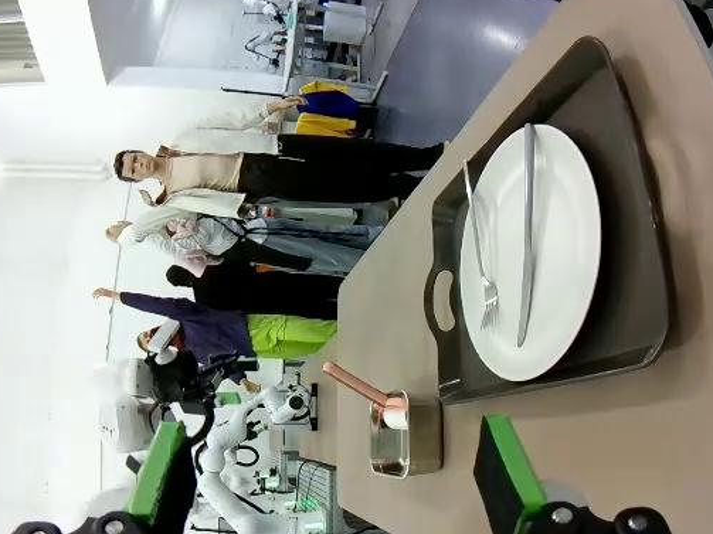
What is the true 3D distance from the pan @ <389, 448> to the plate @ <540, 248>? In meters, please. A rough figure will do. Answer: I get 0.48 meters.
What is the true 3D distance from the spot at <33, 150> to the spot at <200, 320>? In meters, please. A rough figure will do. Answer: I get 3.14 meters.
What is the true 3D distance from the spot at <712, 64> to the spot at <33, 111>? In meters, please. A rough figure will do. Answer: I get 5.33 meters.
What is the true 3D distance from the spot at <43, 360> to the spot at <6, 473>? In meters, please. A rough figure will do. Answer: I get 1.37 meters.
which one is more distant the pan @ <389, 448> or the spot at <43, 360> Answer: The spot at <43, 360> is farther.
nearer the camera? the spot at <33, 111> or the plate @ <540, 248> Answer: The plate @ <540, 248> is closer to the camera.
